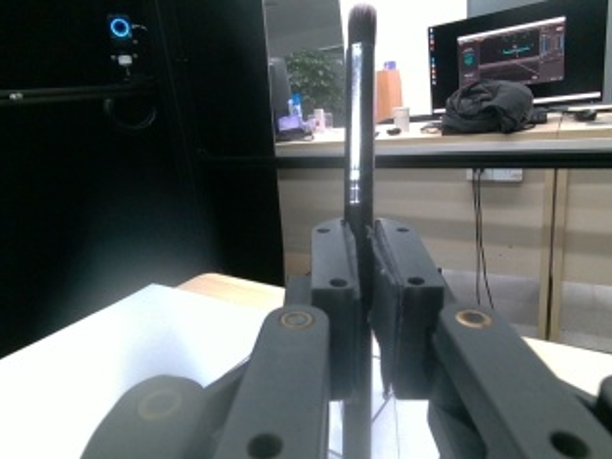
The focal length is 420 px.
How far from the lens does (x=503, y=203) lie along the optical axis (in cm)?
134.8

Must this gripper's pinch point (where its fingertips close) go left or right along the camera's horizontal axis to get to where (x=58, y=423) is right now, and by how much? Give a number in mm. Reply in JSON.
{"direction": "left", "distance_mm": 236}

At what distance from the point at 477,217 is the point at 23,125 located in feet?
4.68

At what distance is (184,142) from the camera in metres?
1.47

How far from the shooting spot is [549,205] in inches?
50.37

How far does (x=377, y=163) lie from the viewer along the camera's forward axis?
1.17 metres

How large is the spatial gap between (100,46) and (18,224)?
2.026 ft

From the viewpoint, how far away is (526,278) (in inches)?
56.24

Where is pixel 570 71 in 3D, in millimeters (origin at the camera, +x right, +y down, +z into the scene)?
(919, -547, 1393)

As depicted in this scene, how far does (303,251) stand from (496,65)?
1081 millimetres

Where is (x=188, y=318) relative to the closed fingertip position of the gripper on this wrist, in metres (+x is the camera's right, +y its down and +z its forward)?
(-0.162, 0.104, 0.420)

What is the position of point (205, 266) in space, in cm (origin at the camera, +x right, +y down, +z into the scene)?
(-37.9, 14.2, 159.2)

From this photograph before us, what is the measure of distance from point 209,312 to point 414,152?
795 mm

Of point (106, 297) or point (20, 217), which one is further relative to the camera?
point (106, 297)

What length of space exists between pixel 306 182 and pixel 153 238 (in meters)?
0.64

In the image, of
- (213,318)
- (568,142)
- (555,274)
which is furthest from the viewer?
(555,274)

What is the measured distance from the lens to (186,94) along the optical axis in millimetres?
1456

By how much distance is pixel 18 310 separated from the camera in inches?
48.50

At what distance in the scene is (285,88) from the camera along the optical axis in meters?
2.11

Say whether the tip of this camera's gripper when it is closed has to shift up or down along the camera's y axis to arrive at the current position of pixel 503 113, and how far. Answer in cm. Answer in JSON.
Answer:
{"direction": "up", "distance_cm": 36.0}

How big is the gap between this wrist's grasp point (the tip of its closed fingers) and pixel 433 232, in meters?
1.48

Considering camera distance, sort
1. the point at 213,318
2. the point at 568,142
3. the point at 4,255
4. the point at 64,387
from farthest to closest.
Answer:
the point at 4,255 > the point at 568,142 > the point at 213,318 > the point at 64,387

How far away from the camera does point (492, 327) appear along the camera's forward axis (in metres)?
0.07

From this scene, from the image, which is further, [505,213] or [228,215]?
[228,215]

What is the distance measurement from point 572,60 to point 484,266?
77.0 centimetres

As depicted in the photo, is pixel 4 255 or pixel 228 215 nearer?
pixel 4 255

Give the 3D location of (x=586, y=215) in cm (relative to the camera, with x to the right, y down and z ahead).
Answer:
(86.7, -4.4, 124.1)
